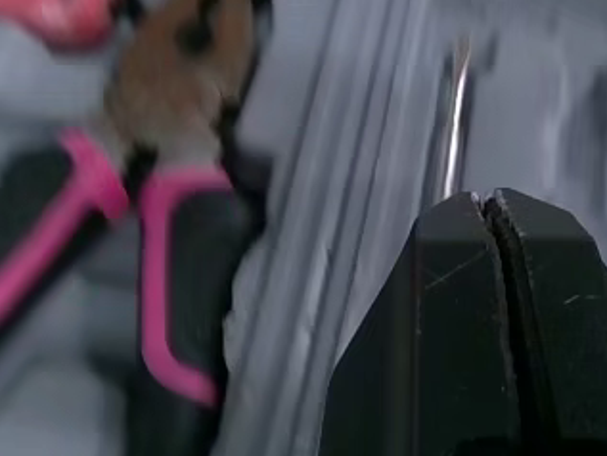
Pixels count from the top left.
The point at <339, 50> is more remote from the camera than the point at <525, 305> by 3.7 inches.
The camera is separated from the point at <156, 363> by 5.2 inches.
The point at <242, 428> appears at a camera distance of 5.1 inches.
